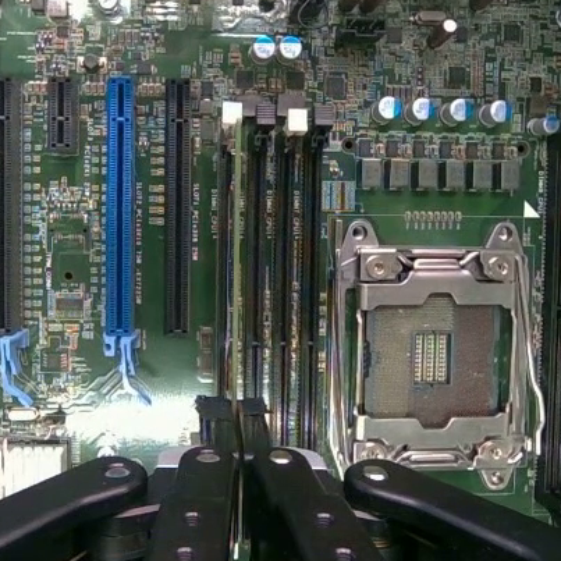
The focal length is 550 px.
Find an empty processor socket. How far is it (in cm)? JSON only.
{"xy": [433, 337], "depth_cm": 20.5}
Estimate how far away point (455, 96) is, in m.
0.205
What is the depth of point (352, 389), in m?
0.205
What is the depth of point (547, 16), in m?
0.206
